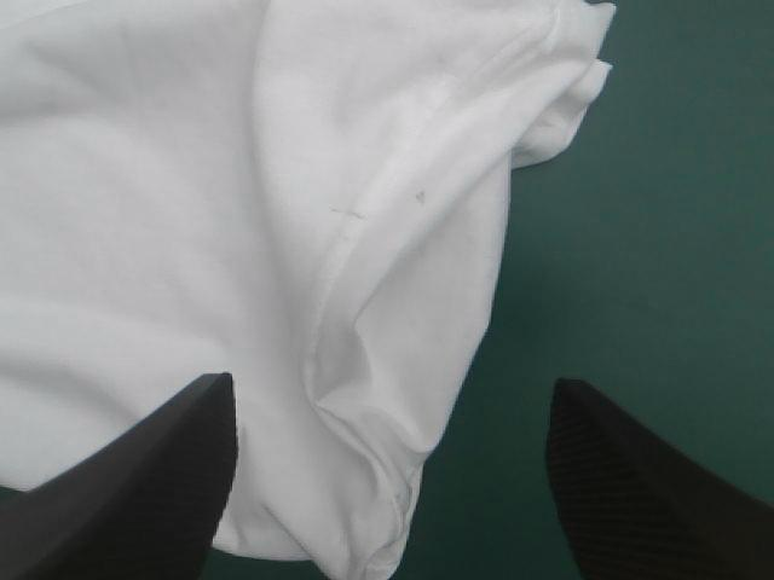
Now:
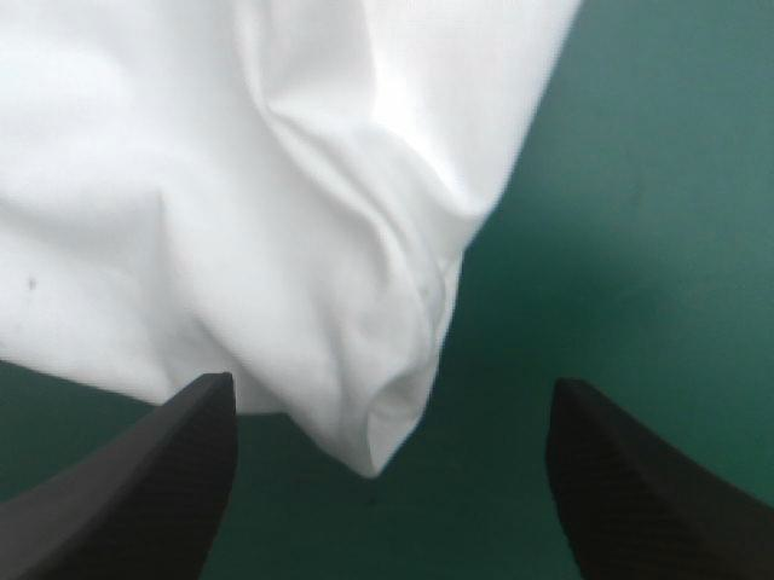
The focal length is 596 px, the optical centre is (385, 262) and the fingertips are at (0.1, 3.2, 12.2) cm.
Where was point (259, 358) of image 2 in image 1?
[299, 527]
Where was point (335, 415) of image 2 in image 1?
[345, 567]
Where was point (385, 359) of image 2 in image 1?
[375, 536]
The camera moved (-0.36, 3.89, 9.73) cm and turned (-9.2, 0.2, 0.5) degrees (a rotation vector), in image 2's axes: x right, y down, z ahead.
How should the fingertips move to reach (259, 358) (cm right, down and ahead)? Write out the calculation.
Same point in image 1: (299, 527)
Lens distortion: small
Corrected for the turn = (299, 527) rotated by (9.2, -0.2, -0.5) degrees = (303, 420)
Parallax in y = 420 - 358 = 62 px
Pixels from centre = 420 - 262 = 158 px
Depth = (focal length * move down - pixels from centre * move ahead) / parallax = (596 * 3.89 - 158 * 9.73) / 62 = (2318.44 - 1537.34) / 62 = 781.1 / 62 = 12.6 cm
Right of the camera = (x - centre x) * depth / focal length = (259 - 385) * 12.6 / 596 = -2.7 cm
Down from the camera = (y - centre y) * depth / focal length = (358 - 262) * 12.6 / 596 = 2.0 cm
Offset = (right, down, depth) - fingertips = (-2.7, 2.0, 12.6) - (0.1, 3.2, 12.2) = (-2.8, -1.2, 0.4) cm
Between the fingers? maybe
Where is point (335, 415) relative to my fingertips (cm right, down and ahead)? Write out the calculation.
Same point in image 1: (345, 567)
Lens distortion: small, but the parallax is too slight for a reliable depth
Depth: about 12.0 cm
Right of the camera = (x - centre x) * depth / focal length = (335 - 385) * 12.0 / 596 = -1.0 cm
Down from the camera = (y - centre y) * depth / focal length = (415 - 262) * 12.0 / 596 = 3.1 cm
Offset = (right, down, depth) - fingertips = (-1.0, 3.1, 12.0) - (0.1, 3.2, 12.2) = (-1.1, -0.1, -0.2) cm
Between the fingers? yes
